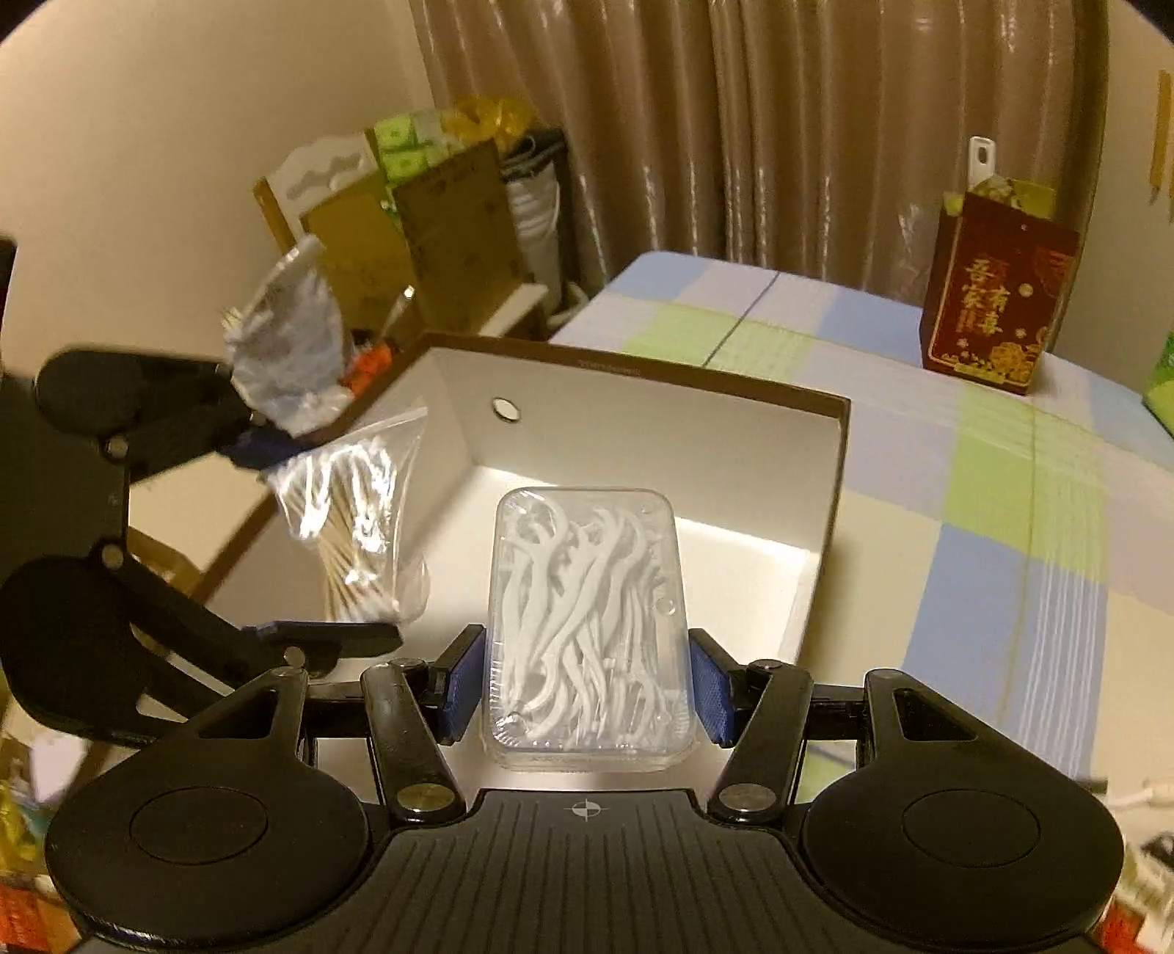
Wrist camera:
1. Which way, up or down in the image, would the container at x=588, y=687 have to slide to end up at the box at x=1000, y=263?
up
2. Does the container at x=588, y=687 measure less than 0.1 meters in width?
Yes
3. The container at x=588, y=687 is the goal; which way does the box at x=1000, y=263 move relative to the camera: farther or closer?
closer
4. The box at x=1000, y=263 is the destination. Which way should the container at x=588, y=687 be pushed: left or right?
right
